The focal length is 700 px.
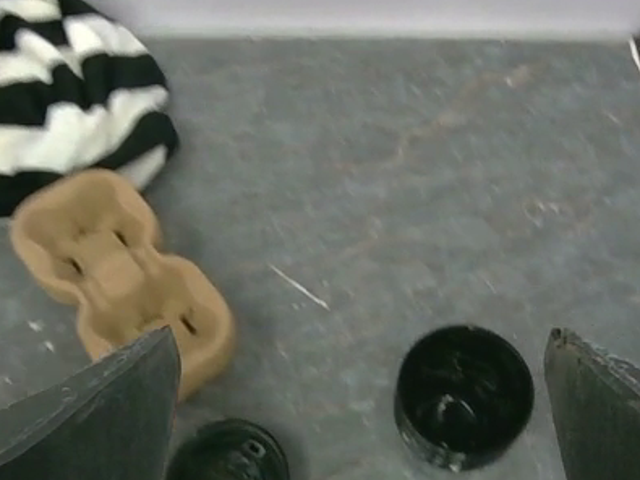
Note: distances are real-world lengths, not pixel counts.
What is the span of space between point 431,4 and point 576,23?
0.167 metres

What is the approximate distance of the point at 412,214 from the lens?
671 millimetres

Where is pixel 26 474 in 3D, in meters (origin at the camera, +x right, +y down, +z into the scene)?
(-0.035, 0.028, 0.085)

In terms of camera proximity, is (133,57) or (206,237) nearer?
(206,237)

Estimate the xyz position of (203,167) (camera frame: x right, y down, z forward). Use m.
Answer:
(-0.114, -0.071, 0.707)

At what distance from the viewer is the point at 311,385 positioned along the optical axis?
1.932 ft

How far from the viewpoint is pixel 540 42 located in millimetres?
783

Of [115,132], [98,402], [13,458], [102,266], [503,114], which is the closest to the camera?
[13,458]

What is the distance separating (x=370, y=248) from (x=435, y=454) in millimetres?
241

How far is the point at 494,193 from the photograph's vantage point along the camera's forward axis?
68.1 cm

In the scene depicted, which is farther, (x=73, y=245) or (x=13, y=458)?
(x=73, y=245)

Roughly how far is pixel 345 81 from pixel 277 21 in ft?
0.376

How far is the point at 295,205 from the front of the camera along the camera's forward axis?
26.81 inches

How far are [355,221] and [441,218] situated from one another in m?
0.082

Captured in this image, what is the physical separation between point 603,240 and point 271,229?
1.036 feet

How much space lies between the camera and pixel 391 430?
566 mm

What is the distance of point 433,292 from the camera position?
0.628 metres

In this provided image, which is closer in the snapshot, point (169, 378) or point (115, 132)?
point (169, 378)

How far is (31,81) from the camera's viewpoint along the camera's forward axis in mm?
679

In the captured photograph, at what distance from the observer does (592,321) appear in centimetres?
60.7

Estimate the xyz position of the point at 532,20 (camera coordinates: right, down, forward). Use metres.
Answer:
(0.242, -0.249, 0.787)

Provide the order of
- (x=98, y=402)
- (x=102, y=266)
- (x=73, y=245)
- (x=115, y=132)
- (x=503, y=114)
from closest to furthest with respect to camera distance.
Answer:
(x=98, y=402) → (x=102, y=266) → (x=73, y=245) → (x=115, y=132) → (x=503, y=114)

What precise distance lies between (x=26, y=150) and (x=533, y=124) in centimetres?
49.3
